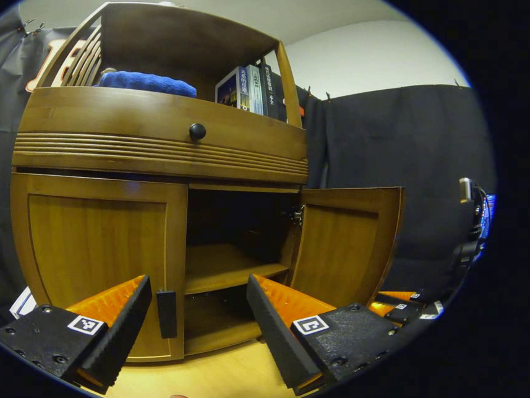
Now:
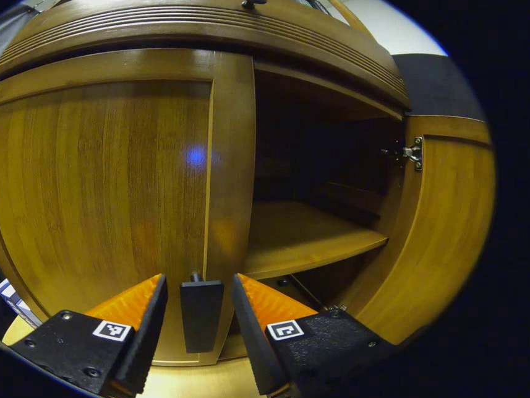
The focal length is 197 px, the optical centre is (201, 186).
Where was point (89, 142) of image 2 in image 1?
[107, 232]
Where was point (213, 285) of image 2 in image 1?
[173, 292]
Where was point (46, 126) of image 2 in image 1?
[79, 220]
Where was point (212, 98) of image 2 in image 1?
[166, 212]
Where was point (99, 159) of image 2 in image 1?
[112, 240]
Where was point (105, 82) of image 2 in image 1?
[113, 201]
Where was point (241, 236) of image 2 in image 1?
[181, 272]
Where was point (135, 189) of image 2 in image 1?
[131, 253]
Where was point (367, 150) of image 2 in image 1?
[274, 210]
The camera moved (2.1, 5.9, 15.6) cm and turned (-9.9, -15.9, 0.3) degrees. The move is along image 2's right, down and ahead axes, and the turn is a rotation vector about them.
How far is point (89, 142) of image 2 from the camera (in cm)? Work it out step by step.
In image 1: (107, 232)
Lens distortion: too large to triangulate
Depth ~ 11.4 cm
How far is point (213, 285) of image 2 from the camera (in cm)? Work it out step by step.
In image 1: (173, 292)
Lens distortion: too large to triangulate
Depth ~ 11.9 cm
